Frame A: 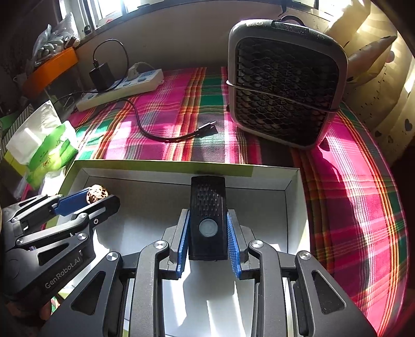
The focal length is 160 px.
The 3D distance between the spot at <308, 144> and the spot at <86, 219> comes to 21 cm.
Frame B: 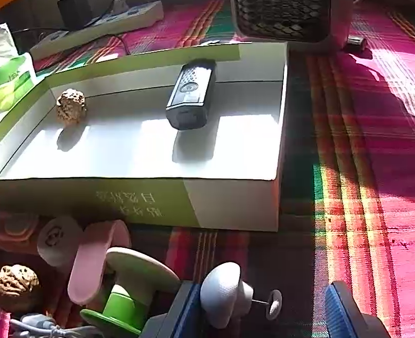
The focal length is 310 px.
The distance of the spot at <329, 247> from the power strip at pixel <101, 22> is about 49 cm.
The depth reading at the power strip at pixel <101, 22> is 45 cm.
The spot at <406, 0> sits 38 cm from the camera.
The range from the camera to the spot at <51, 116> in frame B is 28 cm.
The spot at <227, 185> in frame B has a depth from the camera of 12 cm.
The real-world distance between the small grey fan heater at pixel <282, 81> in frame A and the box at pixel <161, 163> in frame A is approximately 13 cm.
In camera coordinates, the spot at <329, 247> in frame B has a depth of 13 cm.
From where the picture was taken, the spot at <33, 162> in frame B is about 23 cm away.
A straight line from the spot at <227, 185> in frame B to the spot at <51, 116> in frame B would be 24 cm long.
